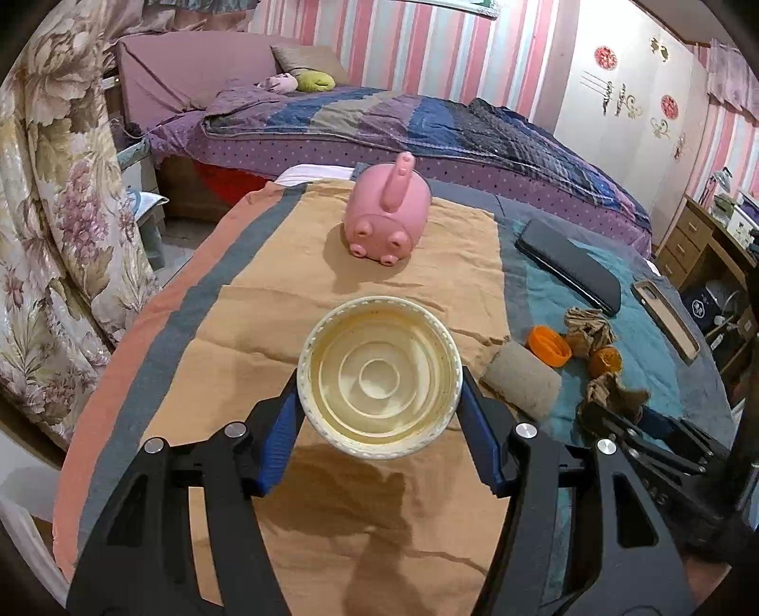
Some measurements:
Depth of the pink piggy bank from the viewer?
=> Looking through the camera, the pink piggy bank is about 8.7 in away.
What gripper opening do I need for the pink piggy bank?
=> The estimated width of the pink piggy bank is 2.7 in.
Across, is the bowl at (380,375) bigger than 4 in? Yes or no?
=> No
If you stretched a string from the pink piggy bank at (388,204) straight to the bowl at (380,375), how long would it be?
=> The vector from the pink piggy bank at (388,204) to the bowl at (380,375) has a length of 6.0 in.
